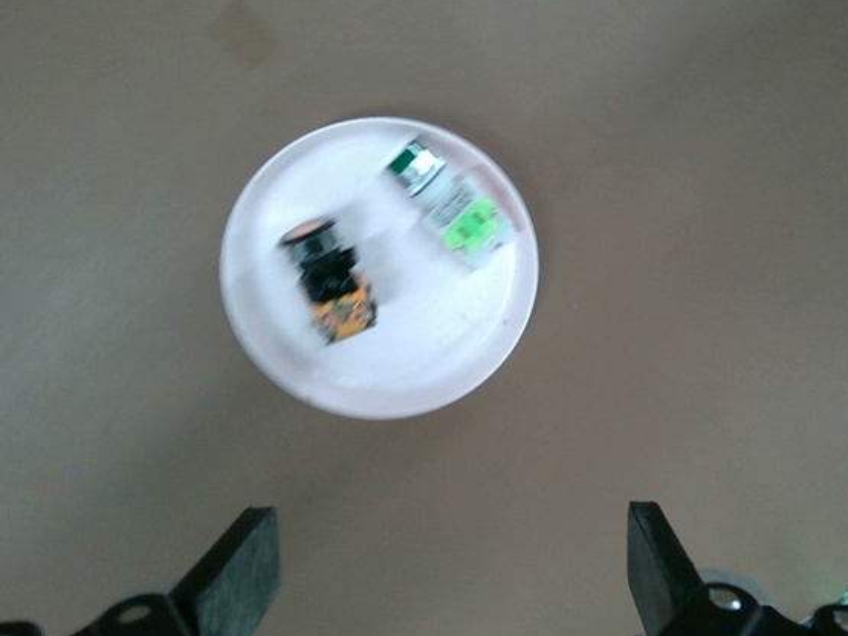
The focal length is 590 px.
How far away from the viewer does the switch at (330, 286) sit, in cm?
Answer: 33.7 cm
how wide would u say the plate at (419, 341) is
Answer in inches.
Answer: 7.4 in
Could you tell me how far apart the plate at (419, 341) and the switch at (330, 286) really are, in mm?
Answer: 75 mm
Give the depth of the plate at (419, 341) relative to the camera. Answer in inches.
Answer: 15.2 in
